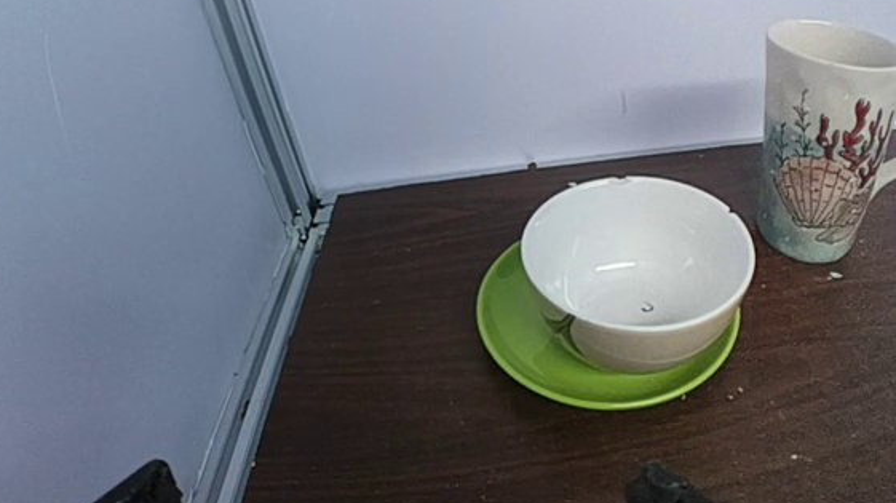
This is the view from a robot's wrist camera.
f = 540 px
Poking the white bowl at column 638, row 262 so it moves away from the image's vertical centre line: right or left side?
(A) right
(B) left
B

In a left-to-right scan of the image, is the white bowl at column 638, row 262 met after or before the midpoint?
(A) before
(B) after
B

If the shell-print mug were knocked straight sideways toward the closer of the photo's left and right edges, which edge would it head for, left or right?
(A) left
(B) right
B

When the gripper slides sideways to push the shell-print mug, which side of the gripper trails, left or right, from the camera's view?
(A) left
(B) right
A

